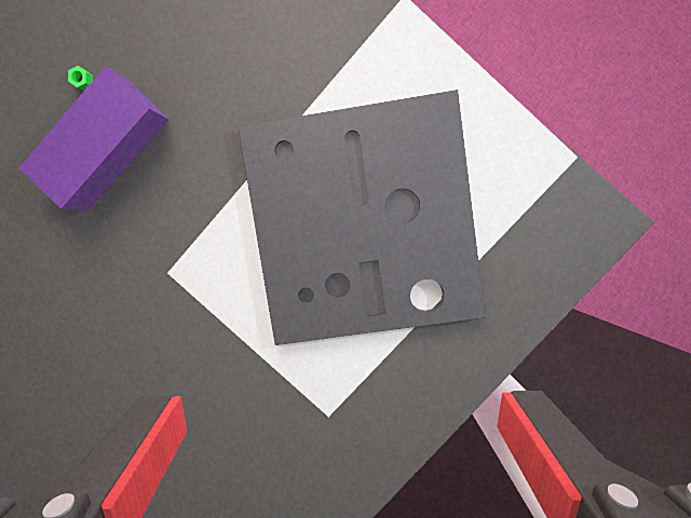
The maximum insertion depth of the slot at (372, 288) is 0.4 centimetres.
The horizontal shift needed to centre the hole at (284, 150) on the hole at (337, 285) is 12.8 centimetres.
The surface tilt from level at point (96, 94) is 0 degrees.
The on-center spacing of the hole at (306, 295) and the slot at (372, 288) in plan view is 6.0 centimetres.
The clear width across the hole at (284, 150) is 1.7 centimetres.
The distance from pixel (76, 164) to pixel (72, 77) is 8.6 centimetres.
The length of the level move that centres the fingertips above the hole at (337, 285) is 1.6 centimetres.
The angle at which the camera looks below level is 85 degrees.
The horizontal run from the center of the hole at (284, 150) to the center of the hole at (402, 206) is 11.5 centimetres.
